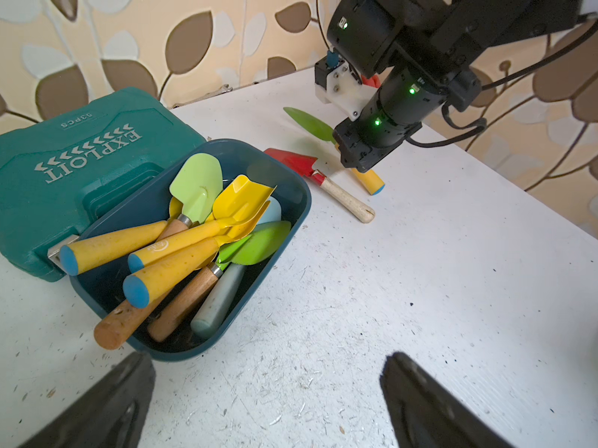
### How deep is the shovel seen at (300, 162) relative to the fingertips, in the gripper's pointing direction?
33.6 centimeters

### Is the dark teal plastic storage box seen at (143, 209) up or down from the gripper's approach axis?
down

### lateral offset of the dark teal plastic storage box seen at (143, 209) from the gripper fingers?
14.1 centimeters left

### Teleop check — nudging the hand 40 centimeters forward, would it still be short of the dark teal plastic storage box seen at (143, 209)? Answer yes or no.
no

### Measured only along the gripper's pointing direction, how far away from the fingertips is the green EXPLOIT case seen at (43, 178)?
21.0 centimeters

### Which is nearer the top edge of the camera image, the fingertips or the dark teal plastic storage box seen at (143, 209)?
the dark teal plastic storage box seen at (143, 209)

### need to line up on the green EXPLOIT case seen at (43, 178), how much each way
25.2 centimeters left, 0.4 centimeters up

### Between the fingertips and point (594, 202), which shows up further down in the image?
the fingertips

